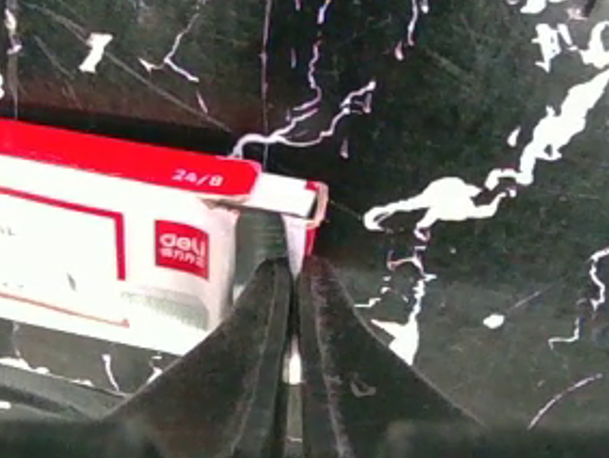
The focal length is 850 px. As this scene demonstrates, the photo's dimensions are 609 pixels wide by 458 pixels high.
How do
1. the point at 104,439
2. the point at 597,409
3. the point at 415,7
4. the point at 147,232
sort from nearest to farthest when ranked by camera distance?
the point at 104,439 → the point at 415,7 → the point at 147,232 → the point at 597,409

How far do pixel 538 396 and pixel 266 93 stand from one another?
86 mm

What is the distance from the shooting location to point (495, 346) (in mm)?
166

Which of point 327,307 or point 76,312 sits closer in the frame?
point 327,307

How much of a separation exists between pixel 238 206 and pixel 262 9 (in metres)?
0.03

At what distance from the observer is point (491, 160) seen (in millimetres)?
136

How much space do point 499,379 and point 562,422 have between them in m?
0.02

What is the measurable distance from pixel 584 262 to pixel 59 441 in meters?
0.12

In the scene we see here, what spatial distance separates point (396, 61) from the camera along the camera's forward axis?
0.13m

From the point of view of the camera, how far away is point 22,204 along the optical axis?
14.3 cm

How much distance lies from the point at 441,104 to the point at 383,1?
20 millimetres

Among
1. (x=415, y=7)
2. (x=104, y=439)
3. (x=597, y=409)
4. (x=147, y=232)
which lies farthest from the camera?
(x=597, y=409)

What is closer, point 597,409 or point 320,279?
point 320,279

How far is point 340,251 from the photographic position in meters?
0.15

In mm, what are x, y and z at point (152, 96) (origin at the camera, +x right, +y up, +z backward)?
(-25, 22, -139)

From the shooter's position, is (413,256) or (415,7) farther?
(413,256)

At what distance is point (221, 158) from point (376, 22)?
0.114 ft

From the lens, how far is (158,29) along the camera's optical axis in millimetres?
130

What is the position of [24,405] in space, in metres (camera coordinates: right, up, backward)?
(-0.069, -0.043, -0.213)

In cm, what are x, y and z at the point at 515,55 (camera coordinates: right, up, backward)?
(3.1, 2.6, -12.3)

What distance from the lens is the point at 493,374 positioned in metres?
0.17

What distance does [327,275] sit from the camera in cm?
14.0

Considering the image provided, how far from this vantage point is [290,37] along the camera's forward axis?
12.7 centimetres
